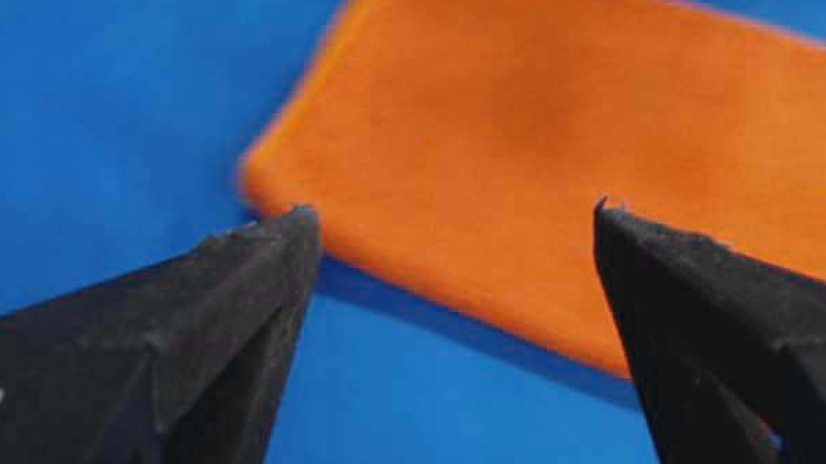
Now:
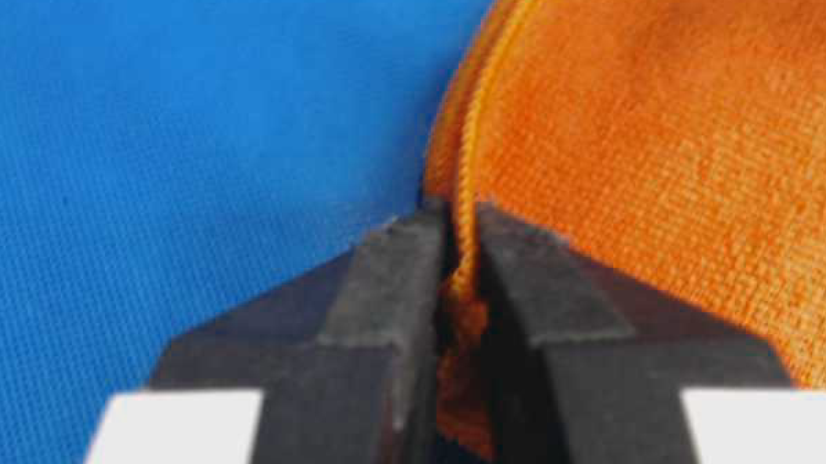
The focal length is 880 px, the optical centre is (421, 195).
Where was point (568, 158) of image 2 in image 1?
[326, 114]
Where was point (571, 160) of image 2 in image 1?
[327, 115]
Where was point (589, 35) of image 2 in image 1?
[341, 56]
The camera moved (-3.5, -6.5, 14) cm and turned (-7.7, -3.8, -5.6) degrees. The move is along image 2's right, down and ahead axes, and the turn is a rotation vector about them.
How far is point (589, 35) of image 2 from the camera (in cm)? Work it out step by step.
Match in image 1: (341, 56)
Lens distortion: small
With the camera's turn undone = (341, 56) rotated by (7.7, 3.8, 5.6) degrees = (418, -72)
Disparity in x = 418 - 589 = -171 px
Pixels from centre = 418 - 421 = -3 px
Depth = (focal length · move right - pixels from centre · move ahead) / disparity = (880 · (-3.5) - (-3) · 14) / (-171) = (-3080 - (-42)) / (-171) = -3038 / (-171) = 17.8 cm
